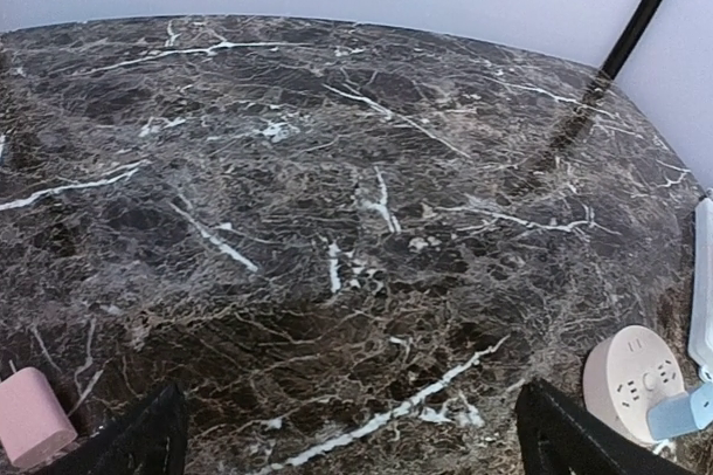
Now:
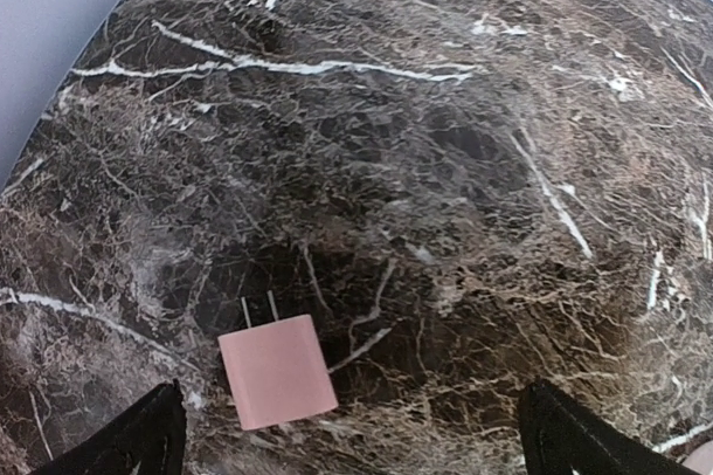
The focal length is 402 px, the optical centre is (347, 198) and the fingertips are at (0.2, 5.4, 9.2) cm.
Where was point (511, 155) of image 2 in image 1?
[171, 217]
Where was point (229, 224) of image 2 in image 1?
out of view
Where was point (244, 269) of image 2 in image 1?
[0, 356]
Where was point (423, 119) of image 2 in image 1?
[102, 214]
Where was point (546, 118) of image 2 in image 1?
[201, 180]
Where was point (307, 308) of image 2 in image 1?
[44, 371]
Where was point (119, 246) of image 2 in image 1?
out of view
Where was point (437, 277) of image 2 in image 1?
[127, 323]
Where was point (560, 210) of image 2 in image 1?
[220, 244]
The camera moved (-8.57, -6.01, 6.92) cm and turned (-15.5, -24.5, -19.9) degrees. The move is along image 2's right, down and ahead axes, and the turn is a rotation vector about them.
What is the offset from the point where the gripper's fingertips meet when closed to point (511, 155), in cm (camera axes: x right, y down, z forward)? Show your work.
In image 1: (171, 217)
Lens distortion: too large to triangulate
Depth by eye: about 21.8 cm
Right of the camera: about 9.4 cm
Down from the camera: about -2.5 cm
Offset = (right, down, depth) - fingertips = (9.4, -2.5, 21.8) - (0.2, 5.4, 9.2) = (9.2, -7.9, 12.6) cm
Between the fingers? no
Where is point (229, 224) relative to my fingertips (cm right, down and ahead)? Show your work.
In image 1: out of view, so can't triangulate
Depth by eye: about 20.0 cm
Right of the camera: about -6.1 cm
Down from the camera: about 1.3 cm
Offset = (right, down, depth) - fingertips = (-6.1, 1.3, 20.0) - (0.2, 5.4, 9.2) = (-6.3, -4.1, 10.8) cm
Between the fingers? no
